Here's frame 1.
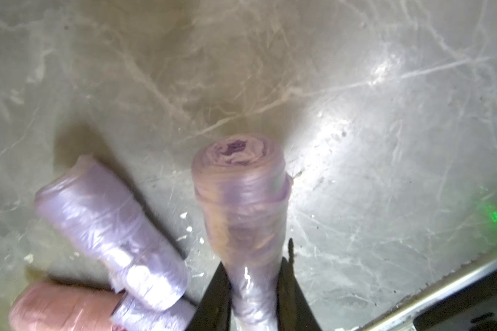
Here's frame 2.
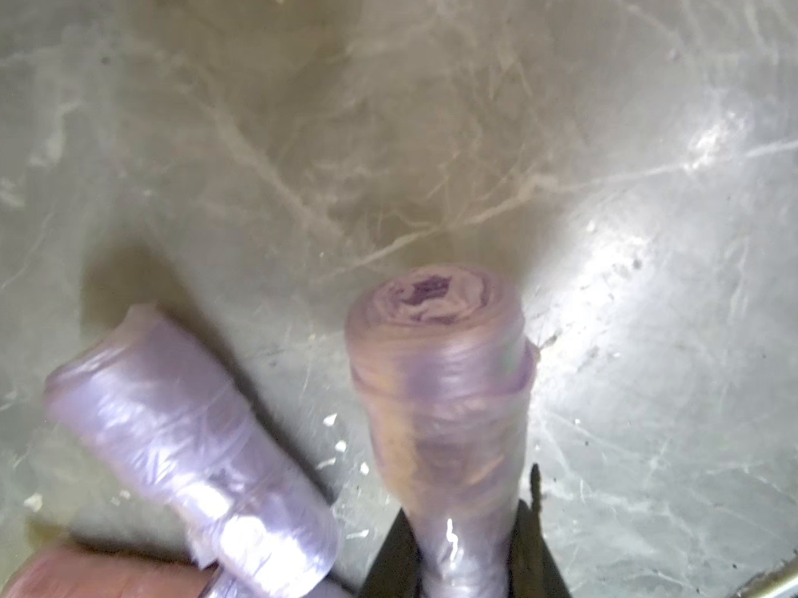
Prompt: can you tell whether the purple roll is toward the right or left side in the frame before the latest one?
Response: Left.

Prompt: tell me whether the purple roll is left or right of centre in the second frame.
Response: Left.

